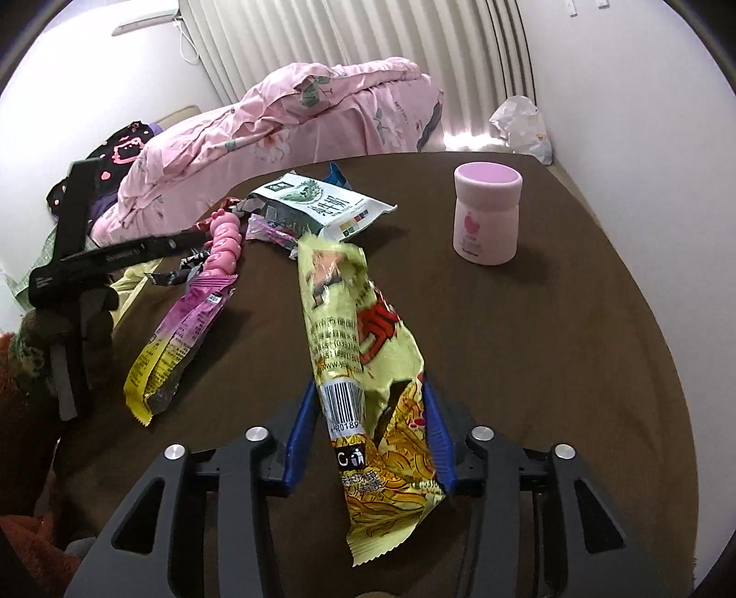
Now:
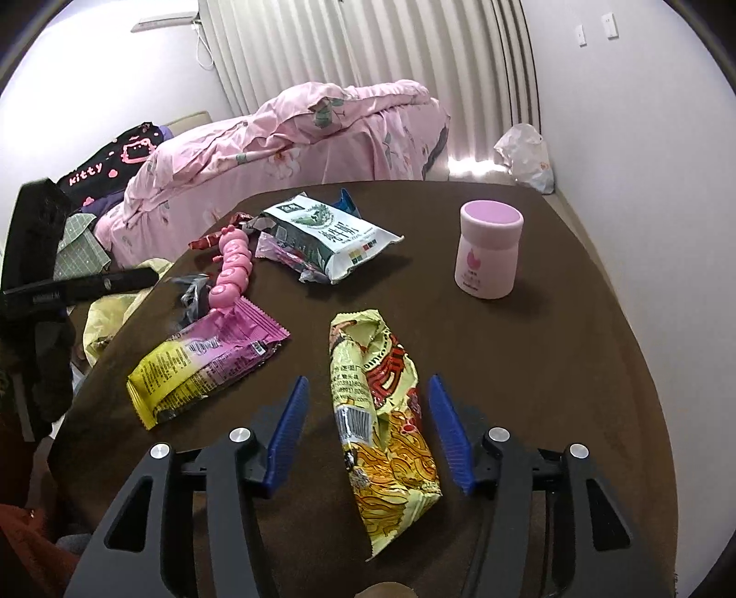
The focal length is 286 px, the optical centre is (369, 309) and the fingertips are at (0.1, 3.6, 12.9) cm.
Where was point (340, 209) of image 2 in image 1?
[330, 183]
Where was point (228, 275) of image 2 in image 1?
[214, 260]
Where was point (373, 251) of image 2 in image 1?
[365, 222]
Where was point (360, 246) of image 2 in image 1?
[351, 217]
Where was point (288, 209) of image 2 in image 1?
[277, 187]
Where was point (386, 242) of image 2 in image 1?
[379, 212]
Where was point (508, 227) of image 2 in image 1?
[506, 187]
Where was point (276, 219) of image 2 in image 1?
[264, 199]
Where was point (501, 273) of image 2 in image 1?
[502, 237]
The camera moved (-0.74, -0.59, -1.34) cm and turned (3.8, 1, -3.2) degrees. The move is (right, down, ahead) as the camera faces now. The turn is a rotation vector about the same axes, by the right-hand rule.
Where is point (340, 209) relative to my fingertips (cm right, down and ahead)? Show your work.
In image 1: (330, 183)
Lens distortion: small
Corrected for the turn = (330, 183) rotated by (-3.8, -1, 3.2) degrees = (332, 203)
Parallax in x = 332 - 340 = -8 px, too small to triangulate
Depth by eye ~ 29.4 cm
Right of the camera ~ -3.2 cm
Down from the camera ~ -10.8 cm
Offset = (right, down, depth) - fingertips = (-3.2, -10.8, 29.4) - (0.1, 3.6, 12.9) = (-3.3, -14.4, 16.5) cm
Between the fingers? no
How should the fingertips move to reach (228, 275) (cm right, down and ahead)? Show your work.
In image 1: (214, 260)
Lens distortion: too large to triangulate
Depth by eye ~ 24.3 cm
Right of the camera ~ -13.2 cm
Down from the camera ~ -3.1 cm
Offset = (right, down, depth) - fingertips = (-13.2, -3.1, 24.3) - (0.1, 3.6, 12.9) = (-13.3, -6.7, 11.4) cm
Between the fingers? no
